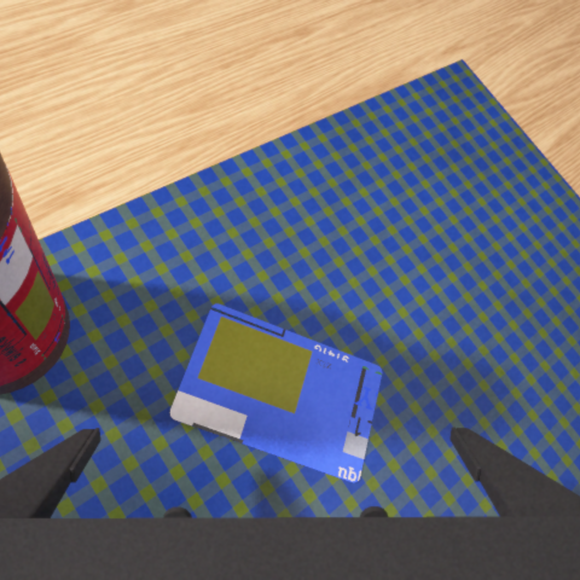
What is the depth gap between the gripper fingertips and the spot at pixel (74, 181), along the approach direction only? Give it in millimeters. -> 111 mm
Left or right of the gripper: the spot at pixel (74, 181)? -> left
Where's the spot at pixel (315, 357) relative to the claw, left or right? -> right
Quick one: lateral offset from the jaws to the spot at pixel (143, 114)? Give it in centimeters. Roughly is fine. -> left 7 cm
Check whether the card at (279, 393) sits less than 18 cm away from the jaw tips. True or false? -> true
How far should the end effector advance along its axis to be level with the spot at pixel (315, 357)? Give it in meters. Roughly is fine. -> 0.08 m
